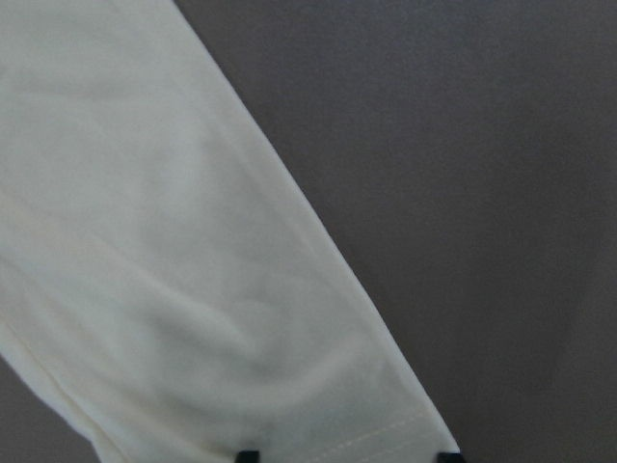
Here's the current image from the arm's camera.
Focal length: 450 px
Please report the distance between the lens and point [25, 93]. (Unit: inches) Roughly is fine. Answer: 6
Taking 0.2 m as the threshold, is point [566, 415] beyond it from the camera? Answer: Nope
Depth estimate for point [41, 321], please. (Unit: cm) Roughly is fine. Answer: 15
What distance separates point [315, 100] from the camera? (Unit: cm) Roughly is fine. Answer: 14
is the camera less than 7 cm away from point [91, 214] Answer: Nope
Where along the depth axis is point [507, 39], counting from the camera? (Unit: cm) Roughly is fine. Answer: 14
